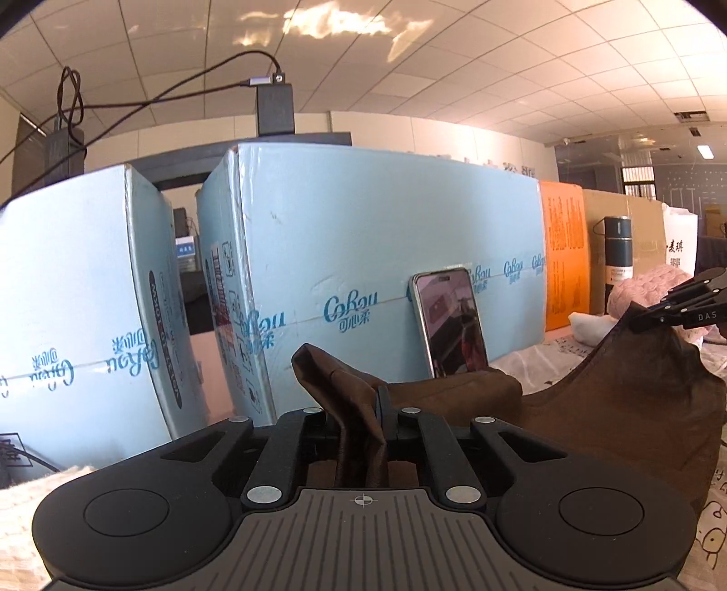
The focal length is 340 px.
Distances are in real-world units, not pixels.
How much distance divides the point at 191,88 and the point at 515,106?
391.2 cm

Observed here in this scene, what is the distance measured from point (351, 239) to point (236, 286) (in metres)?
0.100

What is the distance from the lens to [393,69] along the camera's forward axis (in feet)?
9.072

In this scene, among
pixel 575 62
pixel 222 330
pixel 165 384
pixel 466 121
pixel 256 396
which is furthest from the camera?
pixel 466 121

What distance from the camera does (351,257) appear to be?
0.915 feet

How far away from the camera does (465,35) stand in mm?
2067

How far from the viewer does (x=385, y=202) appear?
0.292 m

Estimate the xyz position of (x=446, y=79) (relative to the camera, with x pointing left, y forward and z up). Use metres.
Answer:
(-0.899, 3.004, 2.551)

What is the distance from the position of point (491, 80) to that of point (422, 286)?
3.897 metres

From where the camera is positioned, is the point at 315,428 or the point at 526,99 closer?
the point at 315,428

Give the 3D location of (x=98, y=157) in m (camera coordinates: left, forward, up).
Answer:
(3.068, 2.702, 1.793)

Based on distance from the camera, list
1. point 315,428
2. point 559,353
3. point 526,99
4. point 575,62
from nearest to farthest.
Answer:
point 315,428
point 559,353
point 575,62
point 526,99

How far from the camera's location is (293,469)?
68mm

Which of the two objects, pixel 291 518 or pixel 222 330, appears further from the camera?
pixel 222 330

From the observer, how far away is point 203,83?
7.886 feet

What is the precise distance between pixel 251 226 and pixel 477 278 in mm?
262

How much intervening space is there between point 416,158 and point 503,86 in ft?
13.193

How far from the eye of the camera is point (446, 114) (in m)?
4.111

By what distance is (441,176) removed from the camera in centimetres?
33.3

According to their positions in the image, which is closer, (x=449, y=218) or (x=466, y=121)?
(x=449, y=218)

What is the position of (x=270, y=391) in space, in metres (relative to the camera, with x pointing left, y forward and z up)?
(0.073, 0.251, -0.060)

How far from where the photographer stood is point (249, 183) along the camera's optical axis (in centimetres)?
22.2

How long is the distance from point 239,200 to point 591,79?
4.246 metres
